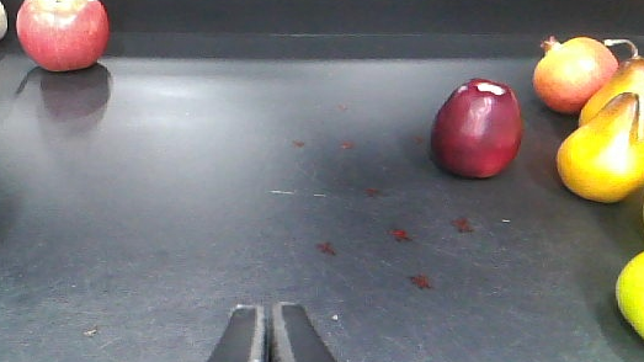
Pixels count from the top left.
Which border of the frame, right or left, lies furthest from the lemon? left
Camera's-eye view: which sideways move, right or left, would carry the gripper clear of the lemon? left
